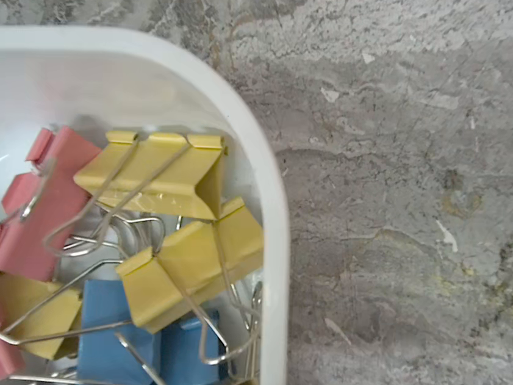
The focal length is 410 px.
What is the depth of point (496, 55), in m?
0.15
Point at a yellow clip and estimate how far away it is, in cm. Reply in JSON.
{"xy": [185, 193], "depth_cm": 14.0}
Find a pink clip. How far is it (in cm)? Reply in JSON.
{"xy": [14, 249], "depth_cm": 14.1}
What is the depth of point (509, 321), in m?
0.16
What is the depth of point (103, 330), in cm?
14.3
